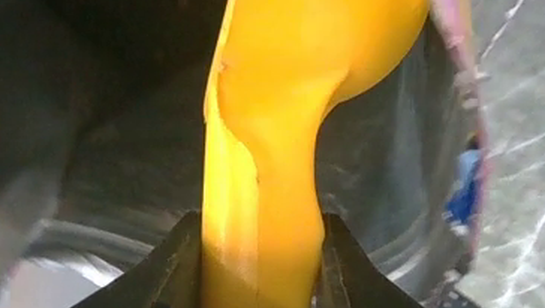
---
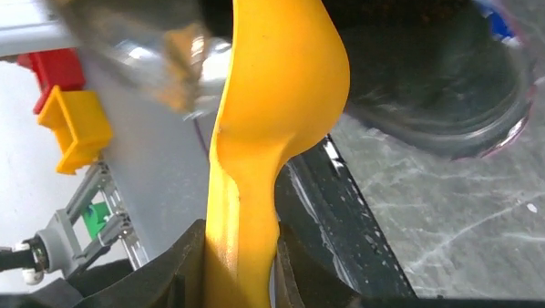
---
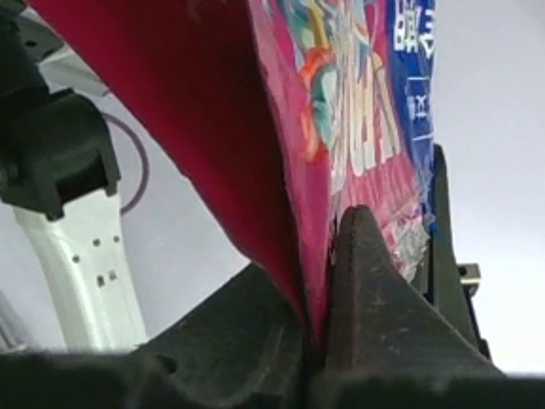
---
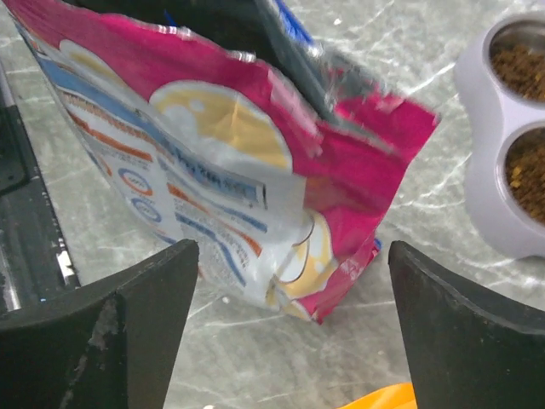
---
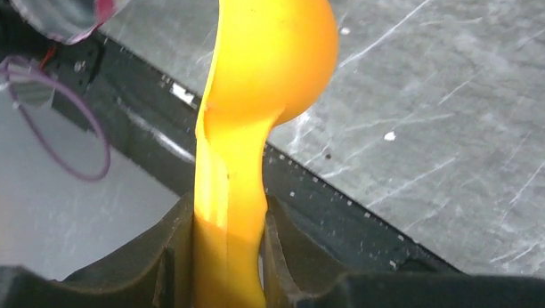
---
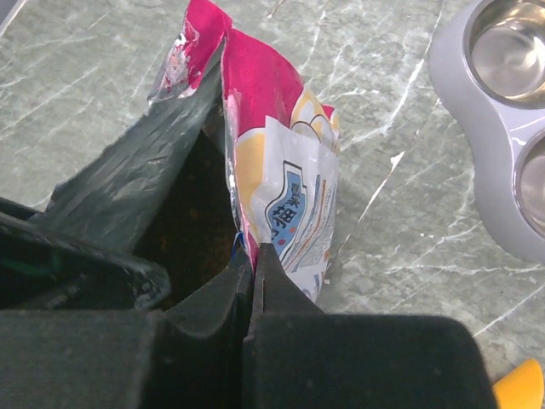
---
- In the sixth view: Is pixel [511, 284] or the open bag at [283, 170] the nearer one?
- The open bag at [283, 170]
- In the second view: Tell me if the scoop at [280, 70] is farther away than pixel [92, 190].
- No
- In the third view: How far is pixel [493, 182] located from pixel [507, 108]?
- 3.1 inches
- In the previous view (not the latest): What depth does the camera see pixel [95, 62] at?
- 17.8 inches
